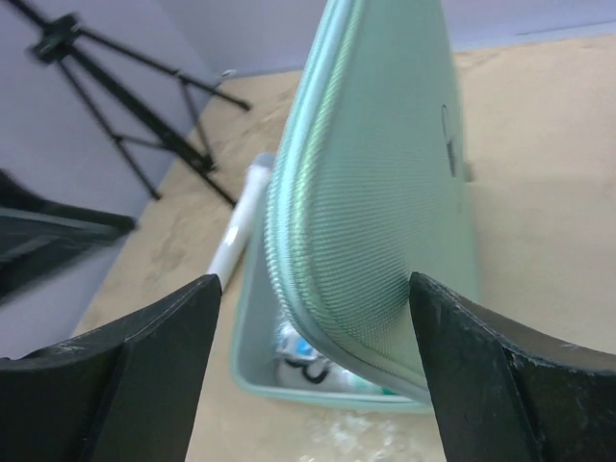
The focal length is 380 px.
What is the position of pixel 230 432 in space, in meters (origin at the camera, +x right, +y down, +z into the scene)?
(-0.098, 0.224, 0.430)

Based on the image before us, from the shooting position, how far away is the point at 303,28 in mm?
634

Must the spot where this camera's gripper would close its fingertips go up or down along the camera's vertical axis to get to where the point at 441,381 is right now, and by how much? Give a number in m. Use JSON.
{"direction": "down", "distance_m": 0.025}

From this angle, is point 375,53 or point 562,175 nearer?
point 375,53

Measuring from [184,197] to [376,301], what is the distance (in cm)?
63.1

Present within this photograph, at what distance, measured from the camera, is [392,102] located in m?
0.151

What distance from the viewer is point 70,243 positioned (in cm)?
23.6

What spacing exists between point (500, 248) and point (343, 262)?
0.316 metres

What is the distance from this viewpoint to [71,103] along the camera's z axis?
0.647 m

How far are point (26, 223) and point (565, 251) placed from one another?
0.423 meters

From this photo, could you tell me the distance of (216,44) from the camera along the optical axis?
2.535ft

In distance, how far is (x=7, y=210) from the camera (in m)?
0.223

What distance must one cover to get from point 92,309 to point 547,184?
72.8 centimetres

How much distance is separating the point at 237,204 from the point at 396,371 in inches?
18.52

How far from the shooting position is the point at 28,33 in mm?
586

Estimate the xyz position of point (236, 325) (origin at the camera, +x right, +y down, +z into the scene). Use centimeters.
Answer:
(-8.1, 9.1, 38.8)

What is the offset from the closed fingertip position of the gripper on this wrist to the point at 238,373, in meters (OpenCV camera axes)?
(-0.073, 0.113, 0.212)

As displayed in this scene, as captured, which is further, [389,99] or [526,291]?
[526,291]

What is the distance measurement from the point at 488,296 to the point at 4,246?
37.9cm

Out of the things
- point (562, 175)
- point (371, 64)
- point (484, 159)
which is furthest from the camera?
point (484, 159)

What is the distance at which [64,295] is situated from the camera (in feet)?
2.281

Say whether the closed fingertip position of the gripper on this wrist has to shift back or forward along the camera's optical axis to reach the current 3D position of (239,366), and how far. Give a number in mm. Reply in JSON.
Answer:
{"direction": "forward", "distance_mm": 218}

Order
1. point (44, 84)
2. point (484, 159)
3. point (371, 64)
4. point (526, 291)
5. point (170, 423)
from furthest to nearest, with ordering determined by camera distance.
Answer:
point (44, 84) > point (484, 159) > point (526, 291) > point (371, 64) > point (170, 423)

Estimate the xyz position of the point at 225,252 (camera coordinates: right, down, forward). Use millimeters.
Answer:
(-125, 22, 527)

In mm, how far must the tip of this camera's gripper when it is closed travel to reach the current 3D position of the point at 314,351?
259

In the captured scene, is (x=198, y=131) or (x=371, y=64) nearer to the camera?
(x=371, y=64)

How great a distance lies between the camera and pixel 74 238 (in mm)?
237
